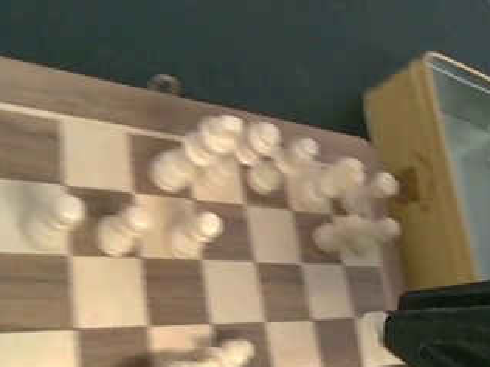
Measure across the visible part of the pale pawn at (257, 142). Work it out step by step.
Physical size ≈ 2.3 cm
Opposite edges: (239, 161), (275, 125)
Size in pixels = √((275 - 239)² + (161 - 125)²) = 51 px
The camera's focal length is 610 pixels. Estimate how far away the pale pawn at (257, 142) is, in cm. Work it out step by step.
Distance from the camera = focal length × physical size / size in pixels = 610 × 2.3 / 51 = 27.5 cm
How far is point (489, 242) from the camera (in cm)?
49.7
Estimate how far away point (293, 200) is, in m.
0.330
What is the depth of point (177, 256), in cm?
26.9
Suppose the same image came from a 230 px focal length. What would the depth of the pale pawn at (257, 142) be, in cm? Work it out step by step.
Distance from the camera = focal length × physical size / size in pixels = 230 × 2.3 / 51 = 10.4 cm
